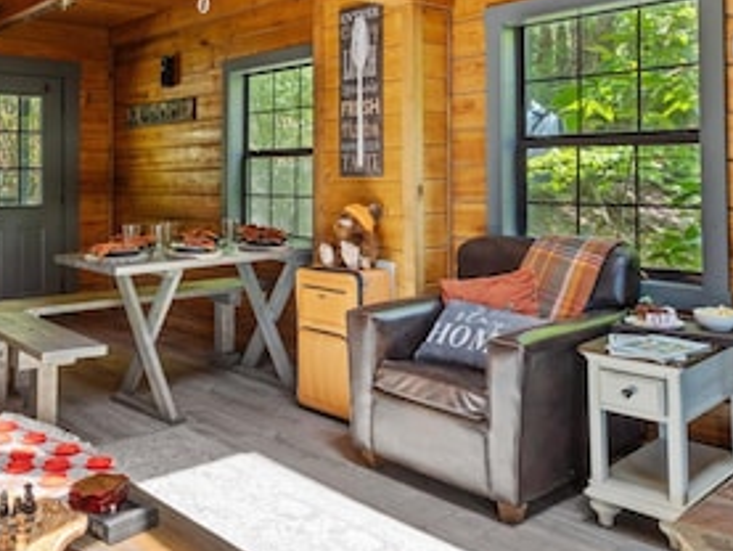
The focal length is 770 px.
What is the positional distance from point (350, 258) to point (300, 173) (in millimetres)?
1462

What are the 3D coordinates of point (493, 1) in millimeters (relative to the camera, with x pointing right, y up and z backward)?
(637, 1413, -3961)

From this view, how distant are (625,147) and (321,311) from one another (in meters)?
1.64

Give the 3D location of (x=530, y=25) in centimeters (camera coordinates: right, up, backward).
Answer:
(81, 127, -394)

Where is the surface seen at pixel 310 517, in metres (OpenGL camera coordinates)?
(-0.21, -0.85, -2.84)

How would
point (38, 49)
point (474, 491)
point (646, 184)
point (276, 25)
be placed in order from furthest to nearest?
point (38, 49) > point (276, 25) > point (646, 184) > point (474, 491)

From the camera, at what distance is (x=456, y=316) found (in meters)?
3.33

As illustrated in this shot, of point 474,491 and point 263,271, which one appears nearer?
point 474,491

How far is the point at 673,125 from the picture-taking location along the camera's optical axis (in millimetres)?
3517

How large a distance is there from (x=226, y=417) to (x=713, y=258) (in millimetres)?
2315

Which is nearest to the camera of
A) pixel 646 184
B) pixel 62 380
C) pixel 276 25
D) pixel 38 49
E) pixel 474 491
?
pixel 474 491

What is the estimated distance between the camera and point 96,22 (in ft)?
21.3

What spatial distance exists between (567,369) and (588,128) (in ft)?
4.50

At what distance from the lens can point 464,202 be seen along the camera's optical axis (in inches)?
165

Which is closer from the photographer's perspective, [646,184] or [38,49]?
[646,184]

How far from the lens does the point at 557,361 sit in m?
2.91

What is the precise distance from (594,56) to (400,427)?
197 centimetres

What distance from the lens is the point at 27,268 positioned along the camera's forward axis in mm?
6346

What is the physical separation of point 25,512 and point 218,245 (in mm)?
2926

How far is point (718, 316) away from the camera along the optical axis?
3029 mm

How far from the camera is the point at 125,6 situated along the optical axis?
597cm

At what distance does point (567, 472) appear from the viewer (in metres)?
3.08
